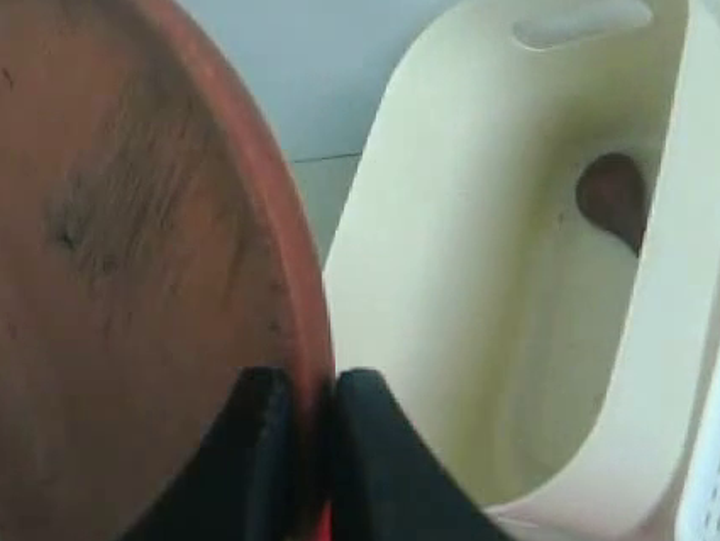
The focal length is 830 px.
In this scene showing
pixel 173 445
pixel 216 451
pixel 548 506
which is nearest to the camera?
pixel 216 451

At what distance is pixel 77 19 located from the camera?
0.459ft

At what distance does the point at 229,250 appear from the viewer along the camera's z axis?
0.128 metres

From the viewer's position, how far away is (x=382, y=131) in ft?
1.467

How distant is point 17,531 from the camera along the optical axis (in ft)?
0.618

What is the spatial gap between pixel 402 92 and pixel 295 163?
332 millimetres

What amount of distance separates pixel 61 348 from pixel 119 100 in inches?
2.31

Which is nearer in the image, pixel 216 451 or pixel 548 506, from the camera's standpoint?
pixel 216 451

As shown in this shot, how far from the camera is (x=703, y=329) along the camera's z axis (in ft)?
1.077

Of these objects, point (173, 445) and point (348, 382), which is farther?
point (173, 445)

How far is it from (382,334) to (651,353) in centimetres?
17.0

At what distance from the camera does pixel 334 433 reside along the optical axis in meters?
0.099

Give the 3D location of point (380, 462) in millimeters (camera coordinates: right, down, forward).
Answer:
(2, 20, 92)

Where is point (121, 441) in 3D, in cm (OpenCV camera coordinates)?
(-4.6, 3.2, 16.0)

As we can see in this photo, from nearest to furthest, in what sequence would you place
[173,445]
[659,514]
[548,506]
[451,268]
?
[173,445]
[548,506]
[659,514]
[451,268]

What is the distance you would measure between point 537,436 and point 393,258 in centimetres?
12.4

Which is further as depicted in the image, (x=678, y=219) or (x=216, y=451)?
(x=678, y=219)

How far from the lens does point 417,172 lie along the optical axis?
18.24 inches

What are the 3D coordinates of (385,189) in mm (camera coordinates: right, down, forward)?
(14, -44, 451)

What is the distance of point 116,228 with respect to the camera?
151 mm

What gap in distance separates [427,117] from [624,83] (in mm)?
105

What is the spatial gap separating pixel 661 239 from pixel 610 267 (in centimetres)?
16.8

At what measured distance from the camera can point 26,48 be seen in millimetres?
154
